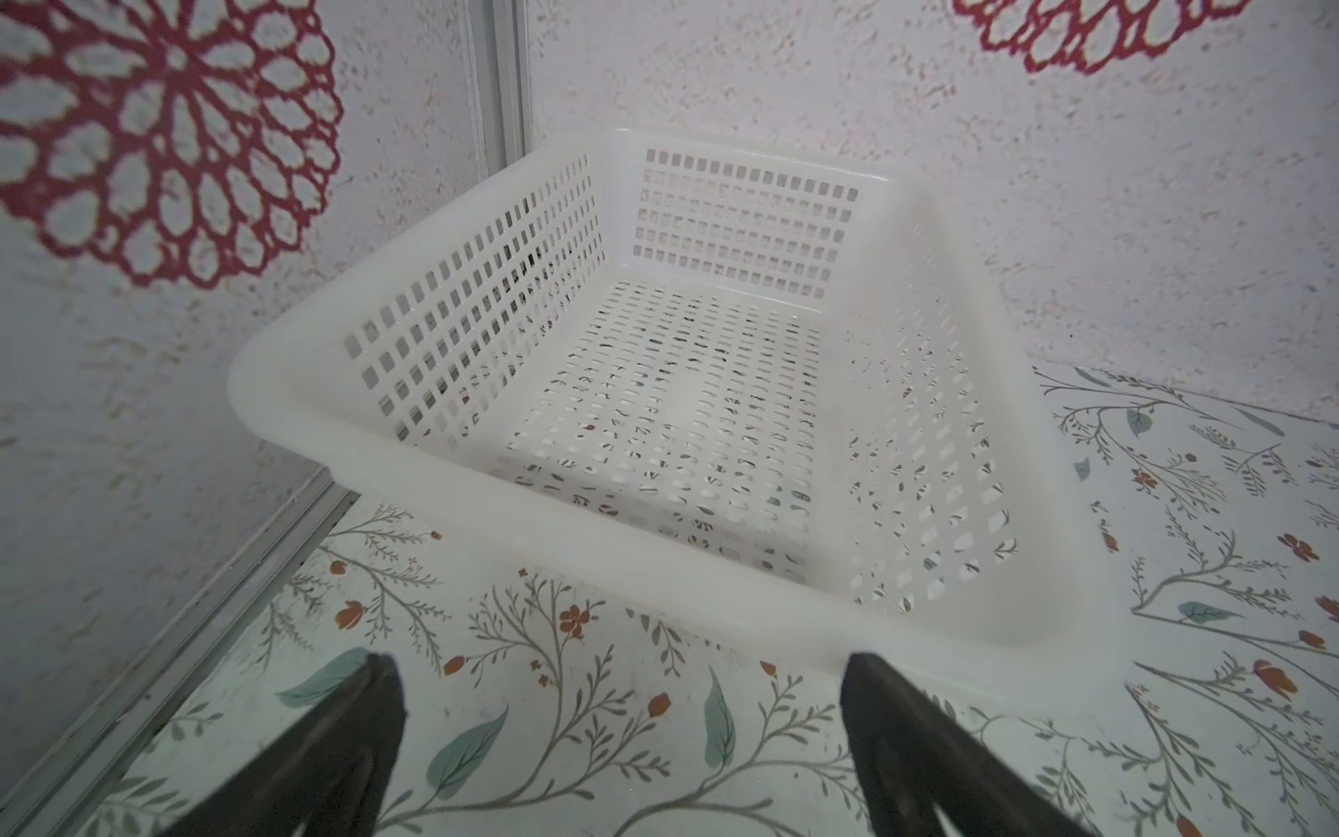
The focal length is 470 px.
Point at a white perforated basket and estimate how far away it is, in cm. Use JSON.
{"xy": [681, 364], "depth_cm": 33.1}
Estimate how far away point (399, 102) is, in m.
0.311
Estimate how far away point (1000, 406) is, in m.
0.167
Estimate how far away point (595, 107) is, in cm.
39.6
